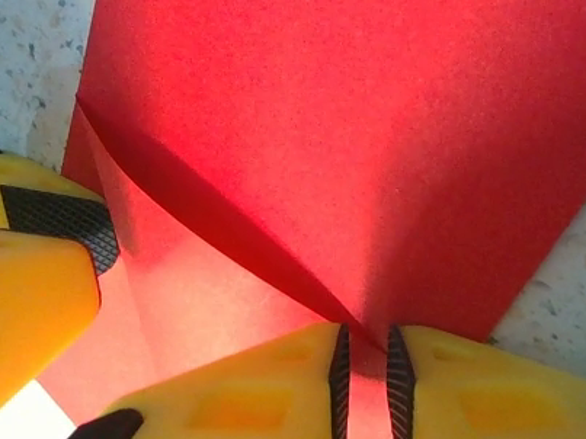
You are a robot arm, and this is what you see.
[request] Relative to the gripper, how far over to the left or right is the paper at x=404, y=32?
[reply] About 0.005 m to the right.
[request] Is it an upward or downward move in the gripper's image to point at the paper?
[reply] Up, in its own frame.
[request] How far does the paper lie from the point of view of this shot?
[reply] Roughly 0.081 m from the viewpoint.
